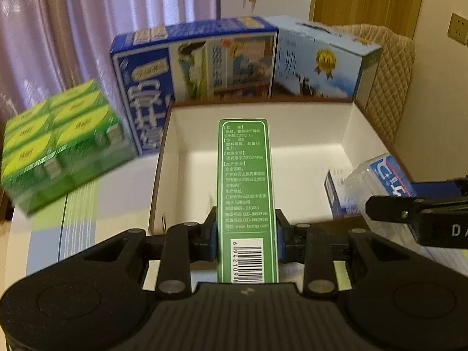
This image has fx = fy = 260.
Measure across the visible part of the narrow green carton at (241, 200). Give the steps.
True span ~ 2.8 cm
Edge pixels: (217, 201), (272, 200)
Span in the image = sqrt((272 - 217)**2 + (201 - 200)**2) = 55 px
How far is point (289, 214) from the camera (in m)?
0.397
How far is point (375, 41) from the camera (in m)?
0.630
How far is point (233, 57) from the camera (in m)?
0.409
